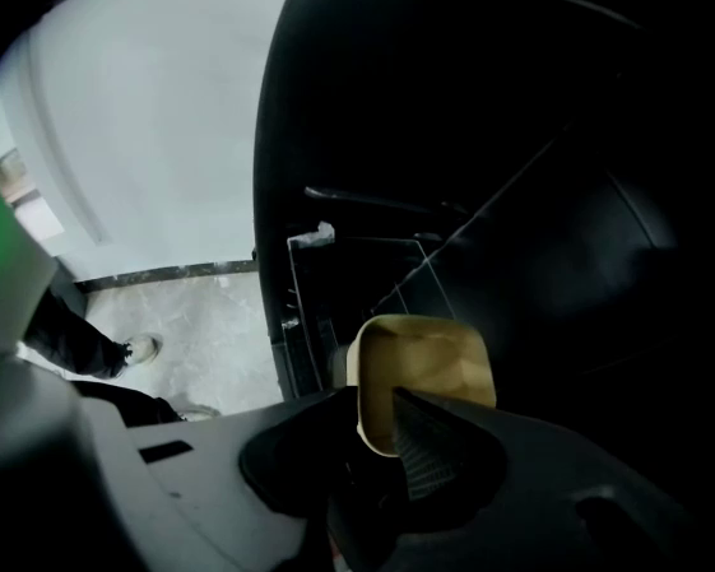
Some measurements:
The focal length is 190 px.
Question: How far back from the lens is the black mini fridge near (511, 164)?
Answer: 19.0 cm

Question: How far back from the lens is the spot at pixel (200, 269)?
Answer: 69.2 cm

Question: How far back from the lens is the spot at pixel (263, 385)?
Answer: 62.2 cm

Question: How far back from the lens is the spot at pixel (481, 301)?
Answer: 26.7 cm

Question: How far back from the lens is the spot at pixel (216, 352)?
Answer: 61.9 cm

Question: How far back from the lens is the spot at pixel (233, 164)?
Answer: 40.8 cm

